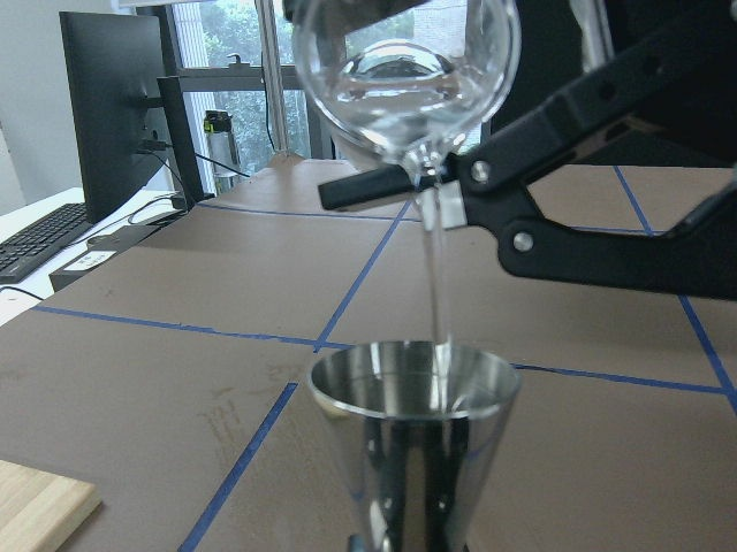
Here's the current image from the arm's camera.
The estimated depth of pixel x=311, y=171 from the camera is 125.1 cm.
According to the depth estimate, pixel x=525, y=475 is 41.0 cm from the camera.
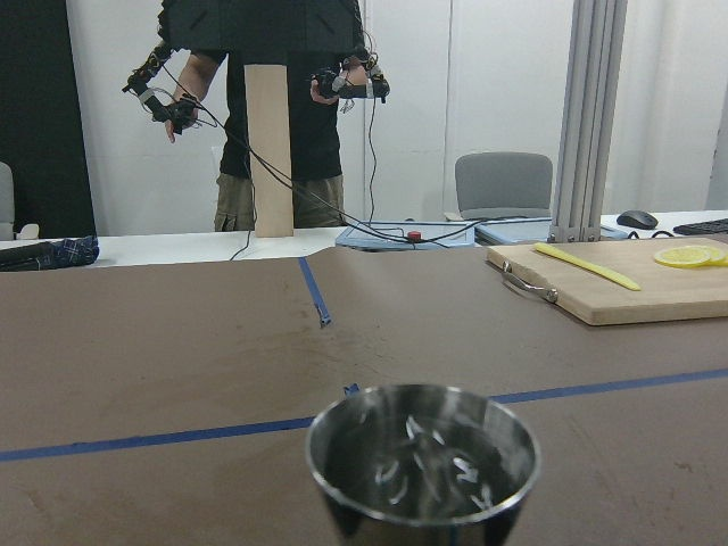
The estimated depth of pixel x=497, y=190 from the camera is 237.7 cm.
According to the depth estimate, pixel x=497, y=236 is 117.3 cm from the camera.
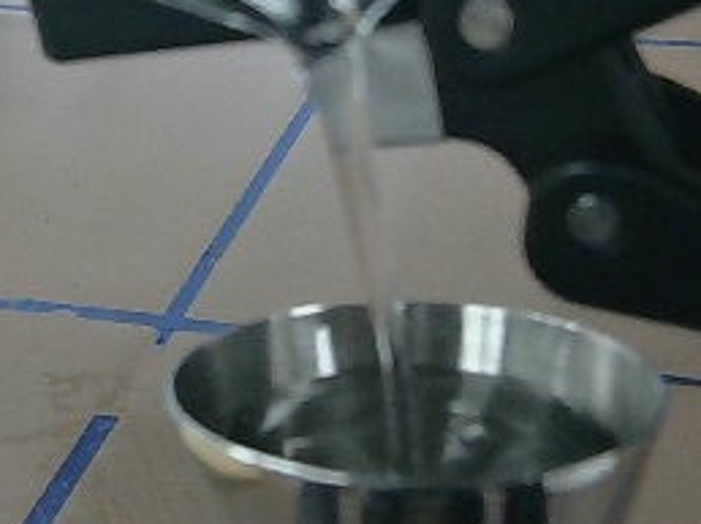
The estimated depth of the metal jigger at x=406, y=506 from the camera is 17.6 cm.
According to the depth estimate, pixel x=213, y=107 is 80.5 cm from the camera.
